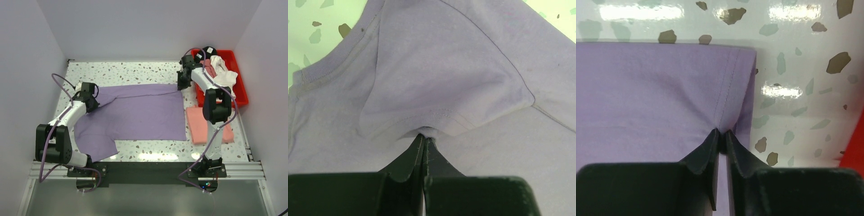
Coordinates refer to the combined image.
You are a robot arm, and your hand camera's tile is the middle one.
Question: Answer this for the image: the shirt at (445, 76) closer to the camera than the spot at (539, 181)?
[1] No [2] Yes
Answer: 2

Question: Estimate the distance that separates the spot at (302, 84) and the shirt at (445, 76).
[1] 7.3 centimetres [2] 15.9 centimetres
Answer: 2

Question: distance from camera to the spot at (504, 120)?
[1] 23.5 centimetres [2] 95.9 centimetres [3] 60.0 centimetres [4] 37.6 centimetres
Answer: 1

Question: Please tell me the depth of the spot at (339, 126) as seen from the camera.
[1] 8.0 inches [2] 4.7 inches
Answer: 1

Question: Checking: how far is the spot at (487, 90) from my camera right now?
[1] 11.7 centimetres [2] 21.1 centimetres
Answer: 2

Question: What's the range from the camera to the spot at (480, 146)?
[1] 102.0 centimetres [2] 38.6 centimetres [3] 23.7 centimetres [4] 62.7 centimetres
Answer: 3

